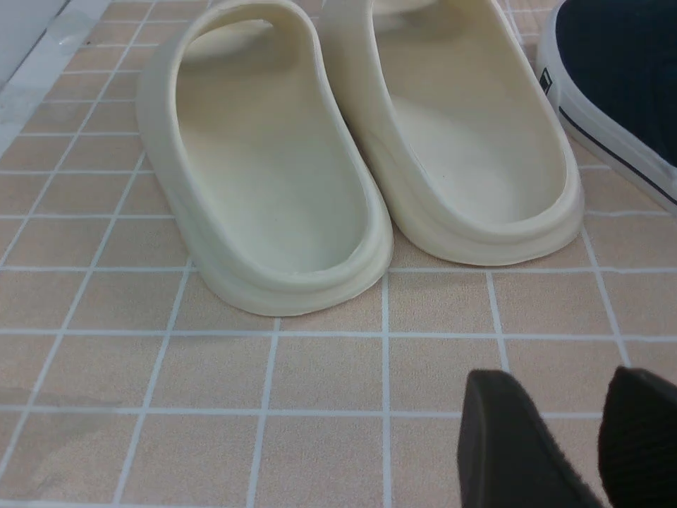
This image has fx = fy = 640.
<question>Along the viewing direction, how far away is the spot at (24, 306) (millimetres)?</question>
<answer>It's about 296mm away.</answer>
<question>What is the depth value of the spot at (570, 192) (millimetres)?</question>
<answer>292mm, roughly.</answer>
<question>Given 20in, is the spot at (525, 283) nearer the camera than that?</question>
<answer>yes</answer>
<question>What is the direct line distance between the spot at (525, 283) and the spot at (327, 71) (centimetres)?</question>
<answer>About 17cm apart.</answer>
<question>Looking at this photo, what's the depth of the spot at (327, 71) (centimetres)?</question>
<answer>It's 38cm away.</answer>
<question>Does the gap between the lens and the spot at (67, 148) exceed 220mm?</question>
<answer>yes</answer>
